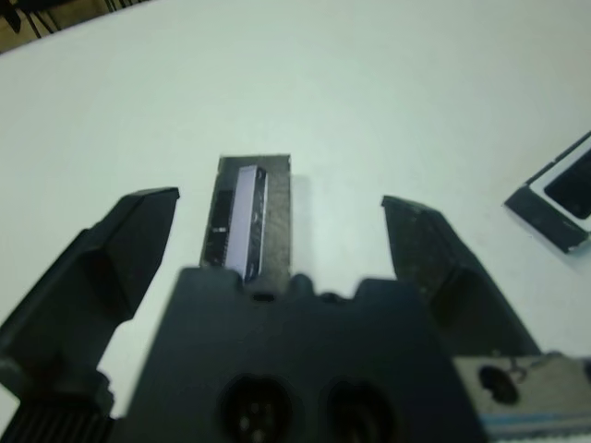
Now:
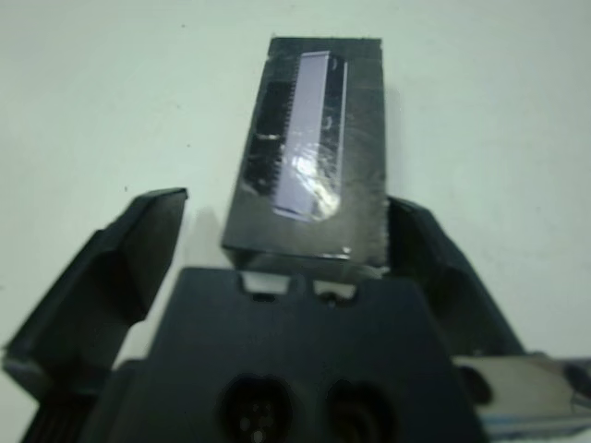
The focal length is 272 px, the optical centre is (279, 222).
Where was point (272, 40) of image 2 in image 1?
[221, 158]
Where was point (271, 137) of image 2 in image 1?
[221, 229]
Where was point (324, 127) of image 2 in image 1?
[253, 220]
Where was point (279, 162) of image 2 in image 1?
[226, 247]
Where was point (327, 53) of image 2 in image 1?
[255, 167]
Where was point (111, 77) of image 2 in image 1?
[107, 180]
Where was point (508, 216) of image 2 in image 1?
[377, 260]
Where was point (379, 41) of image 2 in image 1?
[288, 156]
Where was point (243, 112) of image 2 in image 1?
[206, 201]
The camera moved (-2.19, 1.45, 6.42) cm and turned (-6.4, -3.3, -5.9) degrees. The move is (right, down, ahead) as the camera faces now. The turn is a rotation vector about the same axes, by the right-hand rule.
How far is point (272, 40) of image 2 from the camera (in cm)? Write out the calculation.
In image 1: (221, 158)
Lens distortion: small
Corrected for the turn = (221, 158) rotated by (6.4, 3.3, 5.9) degrees = (244, 121)
Disparity in y = 121 - 40 = 81 px
Pixels from centre = 121 - 222 = -101 px
Depth = (focal length · move down - pixels from centre · move ahead) / disparity = (272 · 1.45 - (-101) · 6.42) / 81 = (394.4 - (-648.42)) / 81 = 1042.82 / 81 = 12.9 cm
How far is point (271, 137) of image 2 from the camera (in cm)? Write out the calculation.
In image 1: (221, 229)
Lens distortion: small
Corrected for the turn = (221, 229) rotated by (6.4, 3.3, 5.9) degrees = (238, 194)
Disparity in y = 194 - 137 = 57 px
Pixels from centre = 194 - 222 = -28 px
Depth = (focal length · move down - pixels from centre · move ahead) / disparity = (272 · 1.45 - (-28) · 6.42) / 57 = (394.4 - (-179.76)) / 57 = 574.16 / 57 = 10.1 cm
